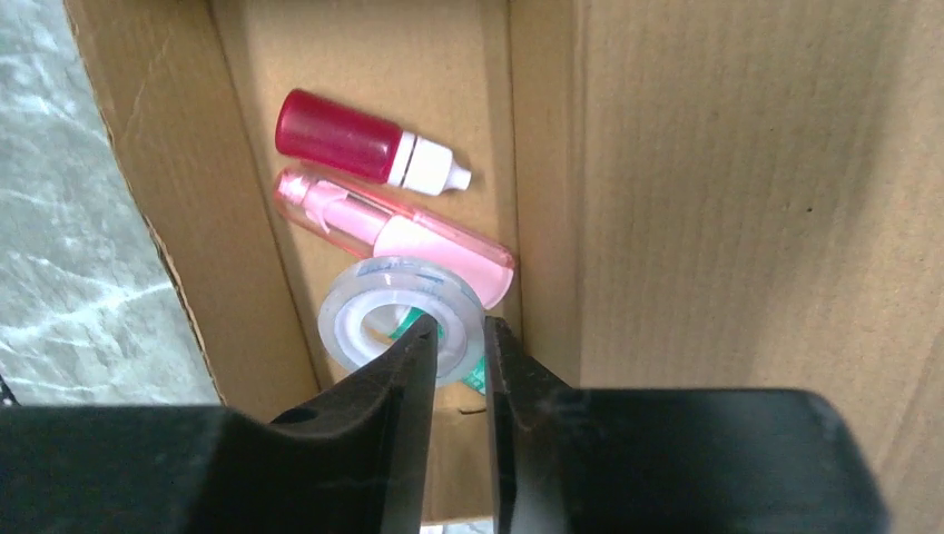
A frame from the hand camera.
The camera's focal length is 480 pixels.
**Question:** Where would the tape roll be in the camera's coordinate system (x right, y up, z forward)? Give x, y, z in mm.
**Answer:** (-30, -6, 148)

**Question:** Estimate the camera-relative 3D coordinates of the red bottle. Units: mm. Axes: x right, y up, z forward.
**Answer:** (-45, 39, 142)

